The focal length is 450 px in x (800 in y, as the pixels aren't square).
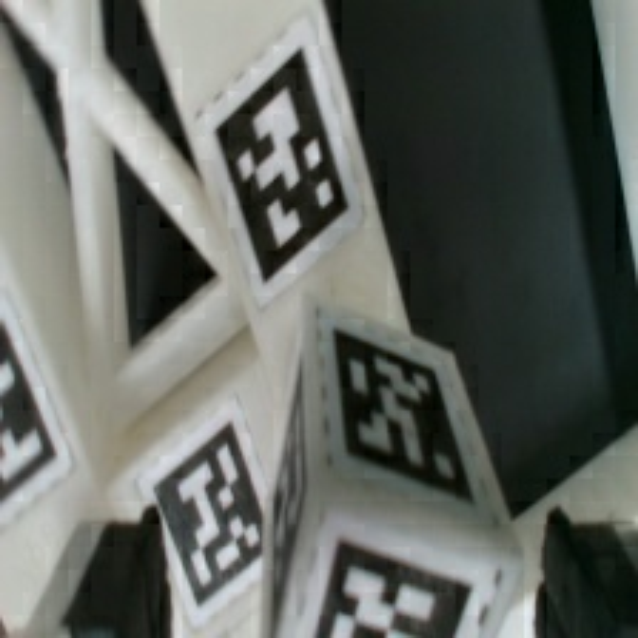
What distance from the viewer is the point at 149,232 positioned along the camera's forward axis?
7.50 inches

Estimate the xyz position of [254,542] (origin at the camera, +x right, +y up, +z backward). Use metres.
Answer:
(-0.020, -0.038, -0.132)

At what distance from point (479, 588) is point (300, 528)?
31mm

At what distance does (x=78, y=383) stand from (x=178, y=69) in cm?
6.0

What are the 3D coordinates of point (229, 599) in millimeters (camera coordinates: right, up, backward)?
(-28, -48, -134)

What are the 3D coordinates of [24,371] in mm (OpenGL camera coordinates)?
(-82, -9, -123)

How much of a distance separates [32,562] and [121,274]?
54 mm

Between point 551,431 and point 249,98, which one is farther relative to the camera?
point 551,431

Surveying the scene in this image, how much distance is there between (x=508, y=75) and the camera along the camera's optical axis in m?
0.185

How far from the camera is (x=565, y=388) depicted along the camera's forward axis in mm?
209

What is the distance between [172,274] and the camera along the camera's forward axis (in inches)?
7.62

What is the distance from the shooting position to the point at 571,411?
0.210 m

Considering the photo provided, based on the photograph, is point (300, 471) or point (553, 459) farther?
point (553, 459)

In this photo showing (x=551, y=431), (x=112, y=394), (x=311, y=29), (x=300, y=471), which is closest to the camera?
(x=300, y=471)

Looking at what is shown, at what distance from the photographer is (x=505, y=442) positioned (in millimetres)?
212

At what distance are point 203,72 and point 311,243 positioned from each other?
36 millimetres

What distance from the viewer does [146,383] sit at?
0.440 feet

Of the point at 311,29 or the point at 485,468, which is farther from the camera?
the point at 311,29

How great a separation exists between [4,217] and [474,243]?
16.9 cm

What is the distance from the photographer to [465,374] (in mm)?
206

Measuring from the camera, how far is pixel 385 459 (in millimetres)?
79

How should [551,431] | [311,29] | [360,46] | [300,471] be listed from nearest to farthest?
1. [300,471]
2. [311,29]
3. [360,46]
4. [551,431]

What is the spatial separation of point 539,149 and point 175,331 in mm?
153
